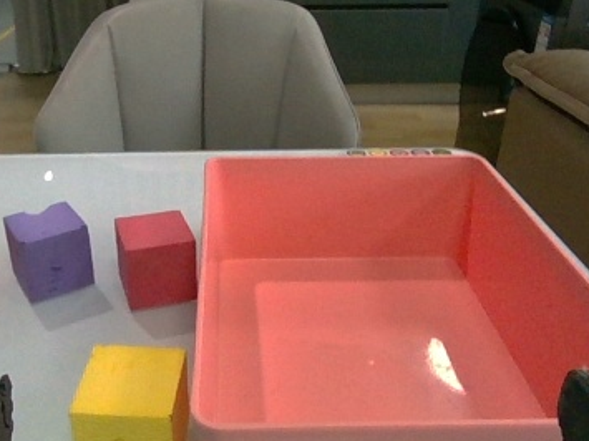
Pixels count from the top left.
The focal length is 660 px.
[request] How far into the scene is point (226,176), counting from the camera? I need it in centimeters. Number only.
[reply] 59.7
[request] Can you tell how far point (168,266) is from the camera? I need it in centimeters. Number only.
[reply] 54.2
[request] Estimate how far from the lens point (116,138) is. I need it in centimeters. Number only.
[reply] 103.8
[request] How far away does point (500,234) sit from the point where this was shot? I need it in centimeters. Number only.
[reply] 56.4
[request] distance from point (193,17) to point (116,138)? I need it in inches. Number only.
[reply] 9.1
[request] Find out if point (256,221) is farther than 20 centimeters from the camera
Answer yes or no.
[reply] yes
